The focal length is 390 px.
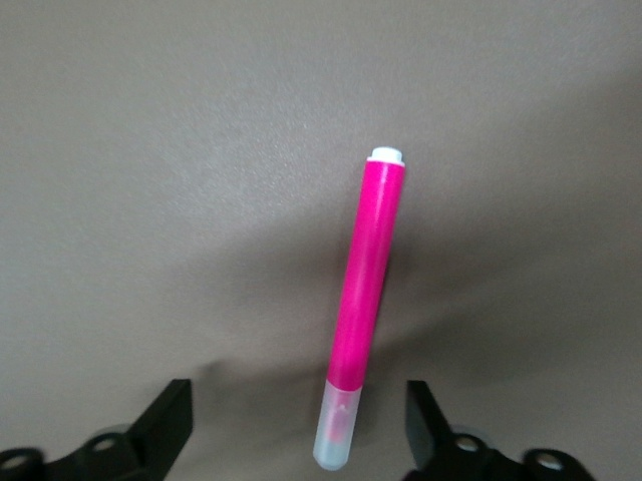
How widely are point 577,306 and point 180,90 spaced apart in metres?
0.17

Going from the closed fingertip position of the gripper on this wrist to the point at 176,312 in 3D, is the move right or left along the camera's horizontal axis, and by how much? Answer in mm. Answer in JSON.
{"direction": "left", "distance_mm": 49}

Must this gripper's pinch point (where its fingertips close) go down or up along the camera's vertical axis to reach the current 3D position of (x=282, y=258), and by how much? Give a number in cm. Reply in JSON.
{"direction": "up", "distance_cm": 5.7}

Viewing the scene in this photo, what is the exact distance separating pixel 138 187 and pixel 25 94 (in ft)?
0.18

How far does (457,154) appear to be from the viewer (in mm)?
146

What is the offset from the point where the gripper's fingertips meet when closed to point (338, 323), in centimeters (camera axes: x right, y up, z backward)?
(1.6, 3.2, 1.5)

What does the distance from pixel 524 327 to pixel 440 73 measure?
104 mm

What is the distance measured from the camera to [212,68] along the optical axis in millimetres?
144

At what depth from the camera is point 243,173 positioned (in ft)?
0.49

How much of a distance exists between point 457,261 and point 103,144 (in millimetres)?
144

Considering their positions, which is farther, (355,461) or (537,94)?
(355,461)

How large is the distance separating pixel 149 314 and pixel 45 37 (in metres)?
0.11

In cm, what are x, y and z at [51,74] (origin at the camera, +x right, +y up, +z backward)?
(-10.3, 6.4, -14.6)

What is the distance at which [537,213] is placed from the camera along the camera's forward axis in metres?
0.15

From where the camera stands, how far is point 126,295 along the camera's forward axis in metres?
0.16

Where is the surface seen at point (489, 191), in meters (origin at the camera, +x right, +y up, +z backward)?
(0.063, 0.020, -0.148)

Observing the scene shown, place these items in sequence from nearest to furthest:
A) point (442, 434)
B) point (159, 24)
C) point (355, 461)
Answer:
point (442, 434)
point (159, 24)
point (355, 461)

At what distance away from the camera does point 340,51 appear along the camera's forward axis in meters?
0.14

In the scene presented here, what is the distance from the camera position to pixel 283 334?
157 mm

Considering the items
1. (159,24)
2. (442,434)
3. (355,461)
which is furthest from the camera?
(355,461)

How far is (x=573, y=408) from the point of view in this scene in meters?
0.16

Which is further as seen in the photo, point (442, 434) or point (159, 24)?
point (159, 24)

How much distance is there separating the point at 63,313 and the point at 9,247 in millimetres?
34

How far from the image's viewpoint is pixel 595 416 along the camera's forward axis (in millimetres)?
159

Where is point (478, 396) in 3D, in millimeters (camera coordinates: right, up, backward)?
(64, -62, -159)

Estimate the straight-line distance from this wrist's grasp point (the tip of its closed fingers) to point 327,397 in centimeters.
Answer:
1.6

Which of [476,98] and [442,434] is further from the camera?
[476,98]
